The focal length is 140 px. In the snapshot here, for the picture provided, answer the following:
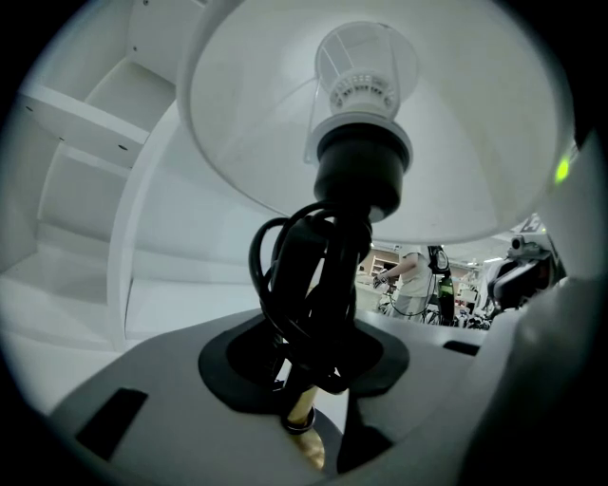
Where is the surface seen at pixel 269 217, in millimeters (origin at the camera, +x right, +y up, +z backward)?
(-140, 92, -561)

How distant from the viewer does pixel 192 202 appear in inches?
12.64

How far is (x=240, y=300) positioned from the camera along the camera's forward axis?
0.35 metres

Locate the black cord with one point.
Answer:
(284, 276)

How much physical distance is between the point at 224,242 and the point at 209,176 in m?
0.21

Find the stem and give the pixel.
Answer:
[302, 403]

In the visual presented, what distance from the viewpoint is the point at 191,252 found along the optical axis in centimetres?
34.0

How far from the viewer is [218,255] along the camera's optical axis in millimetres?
409

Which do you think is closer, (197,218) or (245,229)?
(197,218)

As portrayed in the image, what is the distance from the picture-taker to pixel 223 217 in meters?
0.41

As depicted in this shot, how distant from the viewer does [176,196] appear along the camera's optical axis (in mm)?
283

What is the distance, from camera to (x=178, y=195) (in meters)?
0.29

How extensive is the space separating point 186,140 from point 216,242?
0.30 m

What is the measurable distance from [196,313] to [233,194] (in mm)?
350

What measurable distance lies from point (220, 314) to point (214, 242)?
0.23 m

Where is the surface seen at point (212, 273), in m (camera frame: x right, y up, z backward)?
(-0.277, -0.100, -0.383)

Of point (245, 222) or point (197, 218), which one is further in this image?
point (245, 222)

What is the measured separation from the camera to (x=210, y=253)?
38.8 centimetres

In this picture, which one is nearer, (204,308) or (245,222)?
(204,308)
